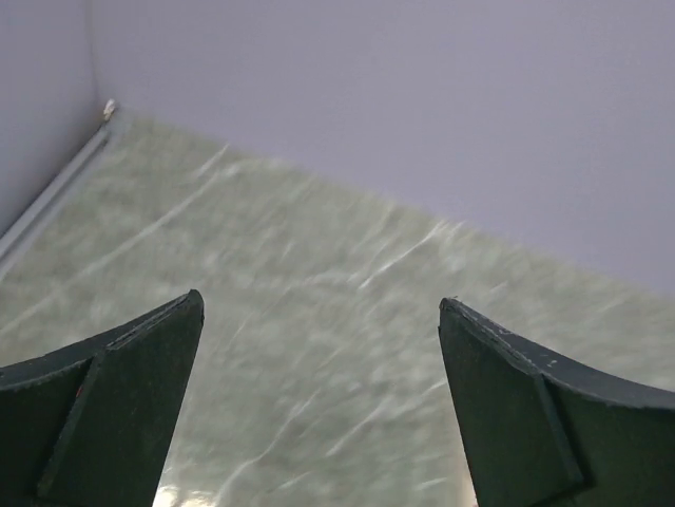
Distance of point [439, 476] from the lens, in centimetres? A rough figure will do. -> 37
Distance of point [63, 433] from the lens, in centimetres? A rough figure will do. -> 8
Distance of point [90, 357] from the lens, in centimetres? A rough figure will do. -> 9
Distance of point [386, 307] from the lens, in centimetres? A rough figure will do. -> 46
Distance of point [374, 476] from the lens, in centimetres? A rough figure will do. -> 35
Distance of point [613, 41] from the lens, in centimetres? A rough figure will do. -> 39
